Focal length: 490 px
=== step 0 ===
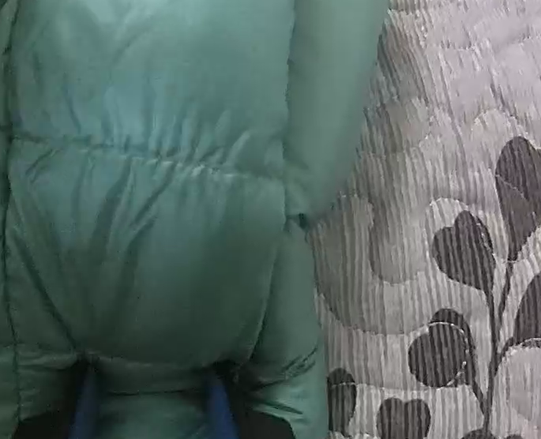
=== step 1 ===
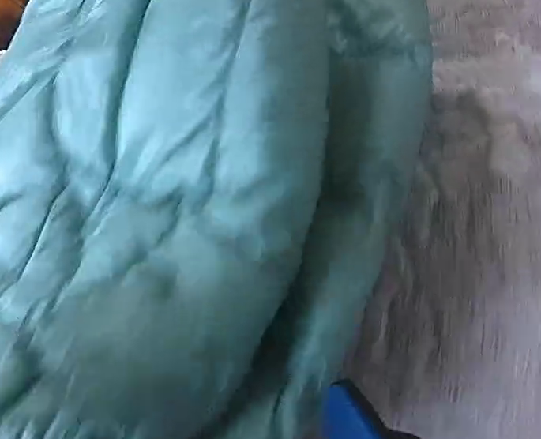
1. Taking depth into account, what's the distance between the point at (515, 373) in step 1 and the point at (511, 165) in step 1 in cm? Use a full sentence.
The point at (515, 373) in step 1 and the point at (511, 165) in step 1 sit about 9.9 centimetres from each other.
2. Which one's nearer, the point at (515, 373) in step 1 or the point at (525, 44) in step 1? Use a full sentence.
In the depth comparison of the point at (515, 373) in step 1 and the point at (525, 44) in step 1, the closer one is the point at (515, 373) in step 1.
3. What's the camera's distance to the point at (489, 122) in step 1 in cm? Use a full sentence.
The depth of the point at (489, 122) in step 1 is 23.0 centimetres.
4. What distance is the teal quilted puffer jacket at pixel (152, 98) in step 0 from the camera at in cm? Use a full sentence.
The z-distance from the camera to the teal quilted puffer jacket at pixel (152, 98) in step 0 is 9.5 centimetres.
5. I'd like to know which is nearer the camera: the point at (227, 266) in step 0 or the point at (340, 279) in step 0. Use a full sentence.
Depth-wise, of the point at (227, 266) in step 0 and the point at (340, 279) in step 0, the nearer is the point at (227, 266) in step 0.
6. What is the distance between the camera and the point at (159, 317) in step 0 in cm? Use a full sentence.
The point at (159, 317) in step 0 sits 10.1 centimetres from the camera.
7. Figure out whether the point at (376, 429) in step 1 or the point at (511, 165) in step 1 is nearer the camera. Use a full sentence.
Between the point at (511, 165) in step 1 and the point at (376, 429) in step 1, the one more in the foreground is the point at (376, 429) in step 1.
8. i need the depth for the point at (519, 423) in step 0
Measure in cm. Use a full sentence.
Looking through the camera, the point at (519, 423) in step 0 is about 11.7 centimetres away.
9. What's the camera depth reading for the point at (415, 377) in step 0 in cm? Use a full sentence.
Looking through the camera, the point at (415, 377) in step 0 is about 12.6 centimetres away.
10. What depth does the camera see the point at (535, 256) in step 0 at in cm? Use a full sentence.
The camera sees the point at (535, 256) in step 0 at a depth of 12.8 centimetres.
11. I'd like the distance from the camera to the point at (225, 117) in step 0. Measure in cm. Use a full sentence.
The point at (225, 117) in step 0 lies at roughly 9.9 centimetres from the camera.
